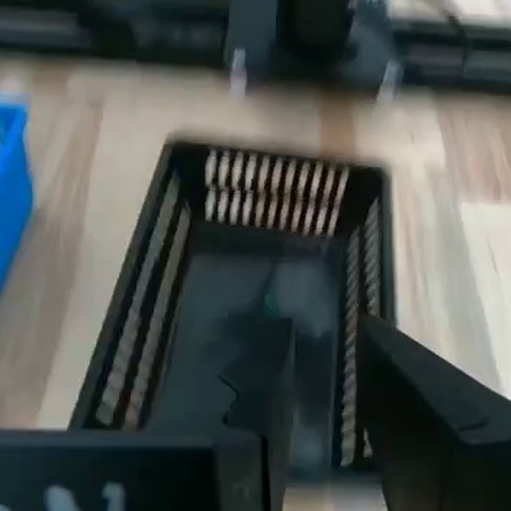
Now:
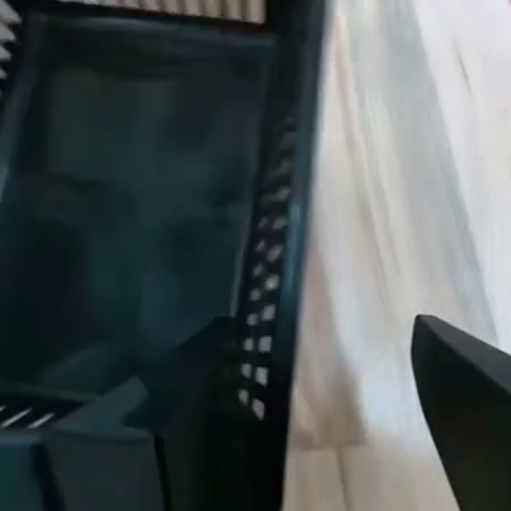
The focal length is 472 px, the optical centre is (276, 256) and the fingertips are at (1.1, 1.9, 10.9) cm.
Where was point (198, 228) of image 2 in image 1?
[306, 347]
